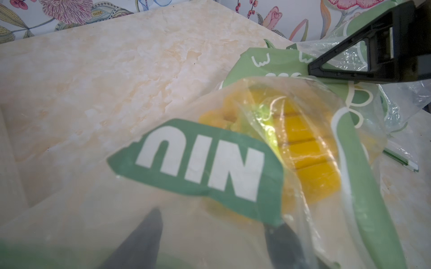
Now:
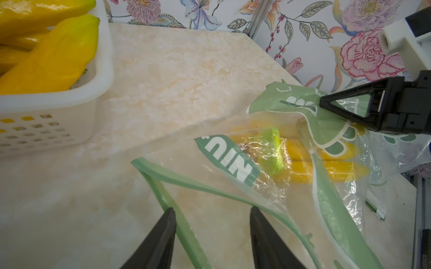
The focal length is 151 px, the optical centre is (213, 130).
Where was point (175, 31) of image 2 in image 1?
[120, 21]
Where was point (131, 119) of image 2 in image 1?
[87, 167]
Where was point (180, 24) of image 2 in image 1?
[125, 10]
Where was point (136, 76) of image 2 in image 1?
[81, 101]
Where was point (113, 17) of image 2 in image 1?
[31, 28]
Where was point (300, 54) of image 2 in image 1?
[276, 2]
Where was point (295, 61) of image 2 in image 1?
[272, 12]
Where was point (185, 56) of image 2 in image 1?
[140, 50]
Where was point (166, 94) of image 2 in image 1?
[126, 112]
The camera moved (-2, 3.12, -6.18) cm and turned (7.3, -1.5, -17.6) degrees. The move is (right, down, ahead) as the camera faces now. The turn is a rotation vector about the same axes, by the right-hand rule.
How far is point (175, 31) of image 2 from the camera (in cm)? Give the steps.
In image 1: (120, 21)
Lens distortion: small, but non-square pixels can throw off triangulation
Depth ≈ 44.6 cm
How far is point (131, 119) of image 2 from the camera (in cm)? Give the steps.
In image 1: (87, 167)
Lens distortion: small
With the camera's turn undone = (87, 167) rotated by (-7.3, 1.5, 17.6) degrees = (83, 147)
Shift in x = 83 − 131 = -48 px
Pixels from centre = 83 − 213 = -130 px
Depth = (focal length × move right − pixels from centre × move ahead) ÷ shift = (151 × (-2) − (-130) × (-6.18)) ÷ (-48) = (-302 − 803.4) ÷ (-48) = -1105.4 ÷ (-48) = 23.0 cm
